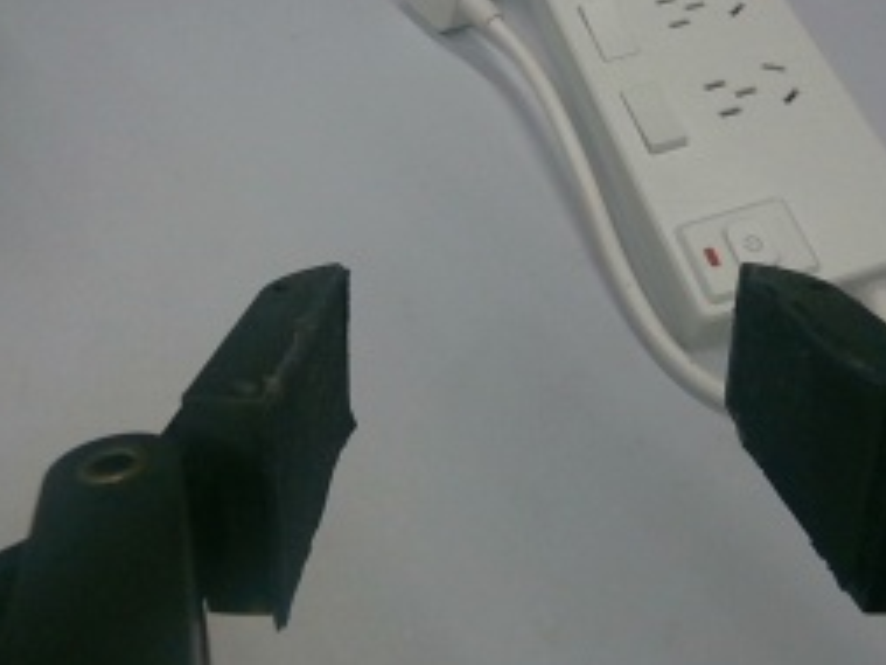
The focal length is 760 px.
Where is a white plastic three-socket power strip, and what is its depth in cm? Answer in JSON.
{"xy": [747, 176], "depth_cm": 25.4}
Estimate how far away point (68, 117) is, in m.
0.320
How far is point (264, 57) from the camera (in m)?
0.327
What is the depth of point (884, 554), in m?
0.074
